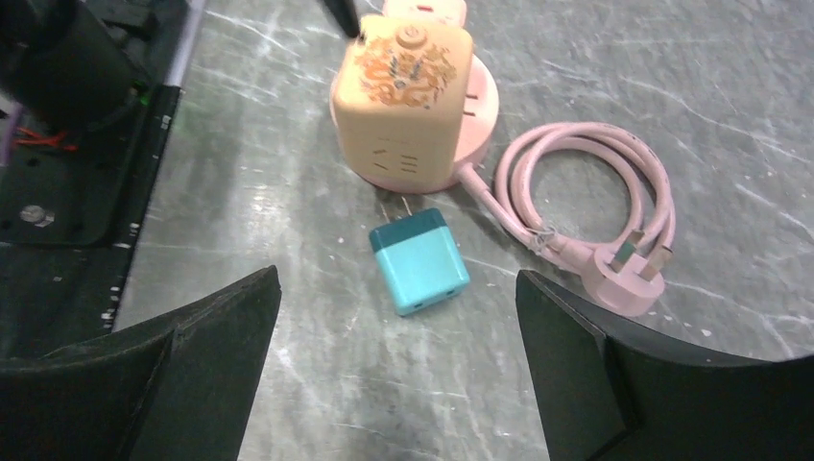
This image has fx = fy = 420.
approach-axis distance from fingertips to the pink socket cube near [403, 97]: 2.9 in
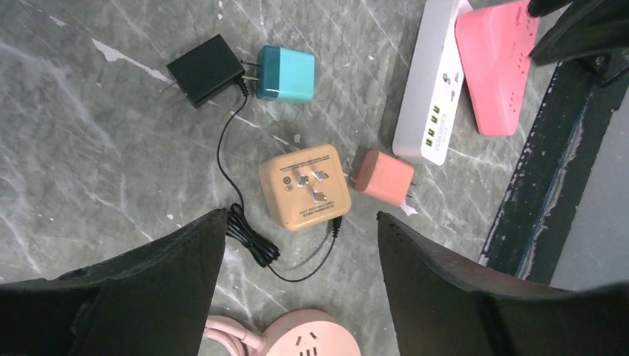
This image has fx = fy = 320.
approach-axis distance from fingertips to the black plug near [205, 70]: 5.5 in
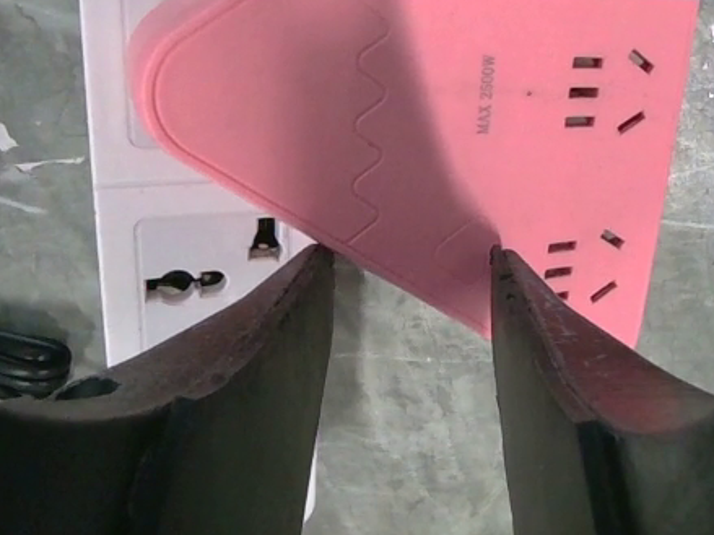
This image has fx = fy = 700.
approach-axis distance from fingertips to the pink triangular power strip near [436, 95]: 0.6 in
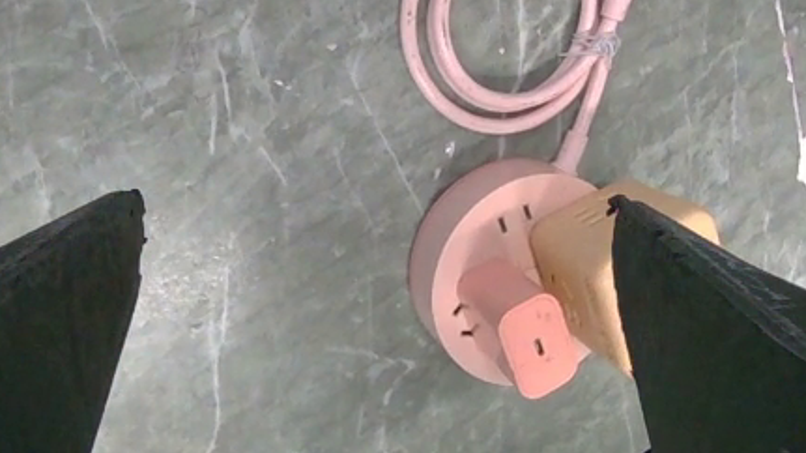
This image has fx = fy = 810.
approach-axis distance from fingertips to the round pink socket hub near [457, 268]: 3.5 in
